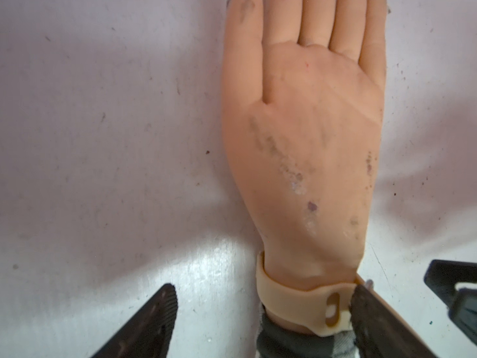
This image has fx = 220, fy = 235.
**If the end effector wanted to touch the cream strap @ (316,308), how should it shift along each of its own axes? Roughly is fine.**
3 cm right / 1 cm down / 0 cm forward.

